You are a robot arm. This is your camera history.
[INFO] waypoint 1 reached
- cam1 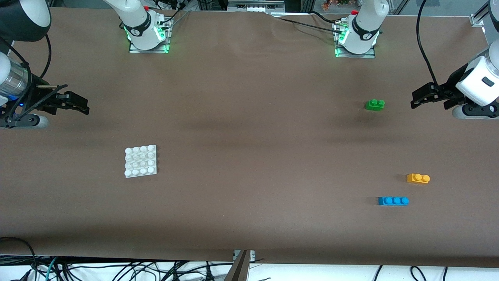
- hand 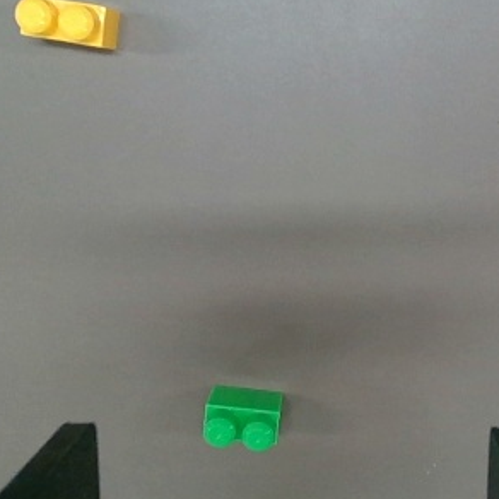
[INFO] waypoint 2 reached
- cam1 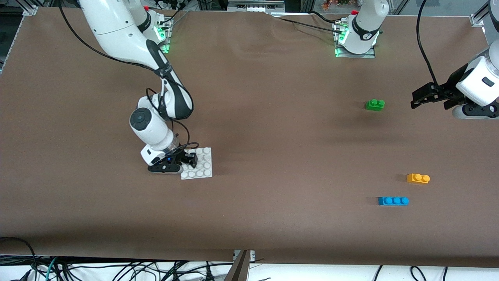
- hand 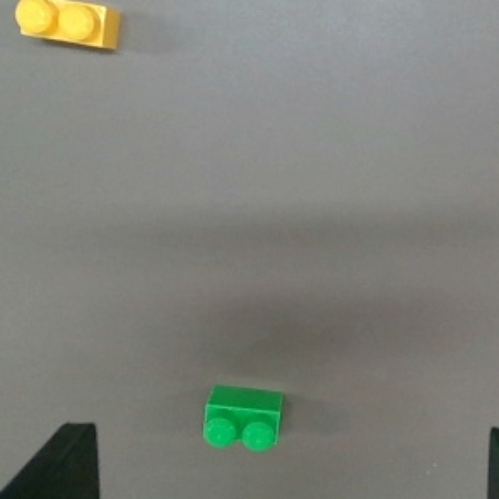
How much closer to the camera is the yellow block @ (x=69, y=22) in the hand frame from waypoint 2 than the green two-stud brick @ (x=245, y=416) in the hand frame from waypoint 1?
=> 7.3 cm
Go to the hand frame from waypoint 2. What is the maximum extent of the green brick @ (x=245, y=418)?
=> roughly 6.5 cm
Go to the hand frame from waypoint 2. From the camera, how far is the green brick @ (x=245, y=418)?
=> roughly 56.0 cm
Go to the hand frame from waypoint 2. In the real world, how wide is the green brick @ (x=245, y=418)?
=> roughly 4.5 cm
